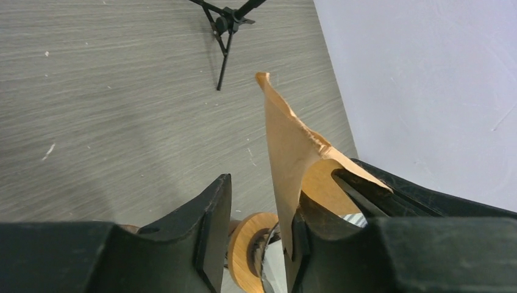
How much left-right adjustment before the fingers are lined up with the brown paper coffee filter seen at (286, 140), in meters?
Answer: right by 0.015 m
